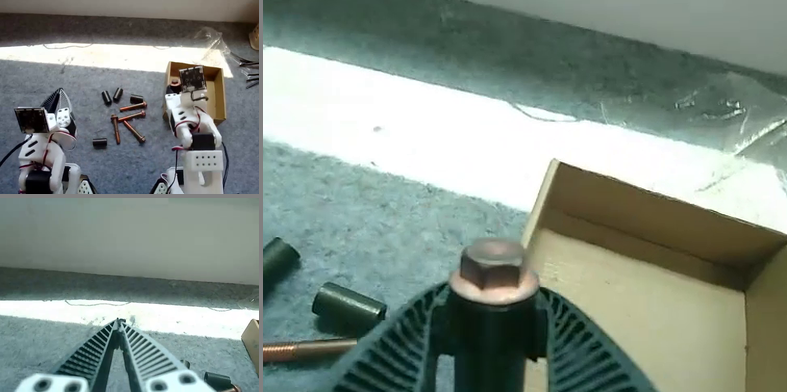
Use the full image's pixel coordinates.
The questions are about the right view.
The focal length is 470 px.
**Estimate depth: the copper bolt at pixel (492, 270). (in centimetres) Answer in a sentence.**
I'd say 11 centimetres.

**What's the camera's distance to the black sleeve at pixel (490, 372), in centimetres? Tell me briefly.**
Close to 11 centimetres.

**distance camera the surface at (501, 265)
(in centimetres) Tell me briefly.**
11 centimetres or so.

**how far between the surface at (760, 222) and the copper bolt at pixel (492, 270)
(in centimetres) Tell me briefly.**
Around 28 centimetres.

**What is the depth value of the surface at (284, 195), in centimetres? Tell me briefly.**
29 centimetres, roughly.

